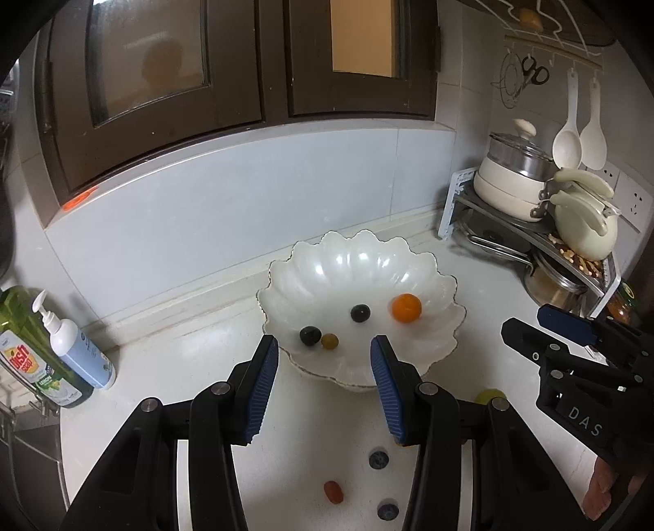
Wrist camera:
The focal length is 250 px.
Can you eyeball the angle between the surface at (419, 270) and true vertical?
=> 42 degrees
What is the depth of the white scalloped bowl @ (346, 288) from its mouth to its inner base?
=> 5.9 cm
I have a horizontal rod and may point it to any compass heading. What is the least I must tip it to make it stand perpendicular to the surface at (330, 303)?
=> 88 degrees
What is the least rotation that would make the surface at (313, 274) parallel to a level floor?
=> 46 degrees
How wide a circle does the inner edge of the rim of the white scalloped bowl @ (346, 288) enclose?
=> 26.3 cm
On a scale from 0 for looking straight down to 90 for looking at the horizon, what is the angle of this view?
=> 50 degrees
